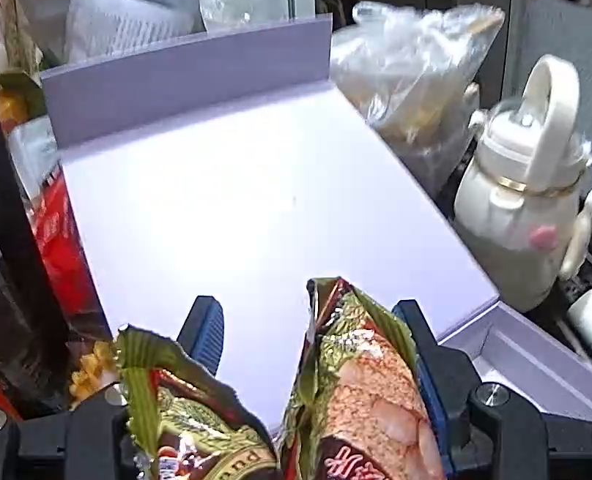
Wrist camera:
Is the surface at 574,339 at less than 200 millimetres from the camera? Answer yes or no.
no
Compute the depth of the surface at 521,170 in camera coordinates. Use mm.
Somewhere near 258 millimetres.
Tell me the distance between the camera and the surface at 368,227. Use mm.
About 281 millimetres from the camera.
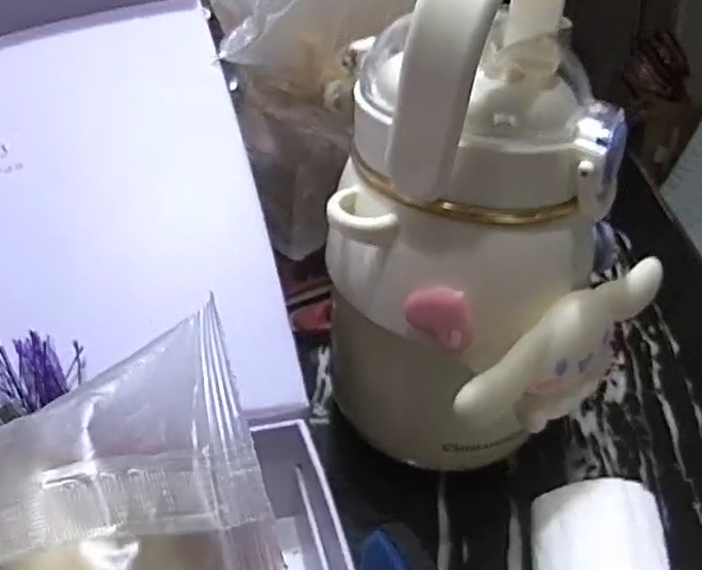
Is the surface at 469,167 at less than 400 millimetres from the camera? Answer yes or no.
yes
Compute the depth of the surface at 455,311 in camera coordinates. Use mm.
Somewhere near 184 millimetres.
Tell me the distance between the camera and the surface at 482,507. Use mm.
About 236 millimetres from the camera.
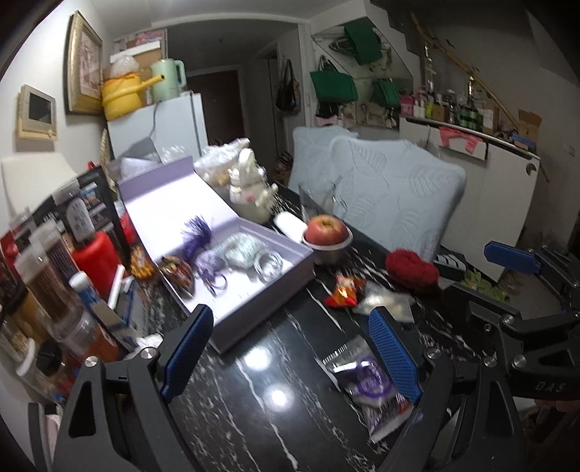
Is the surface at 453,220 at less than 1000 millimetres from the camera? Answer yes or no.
no
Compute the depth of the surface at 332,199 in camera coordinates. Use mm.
Somewhere near 479 millimetres.
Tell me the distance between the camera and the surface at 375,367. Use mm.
About 207 millimetres from the camera.
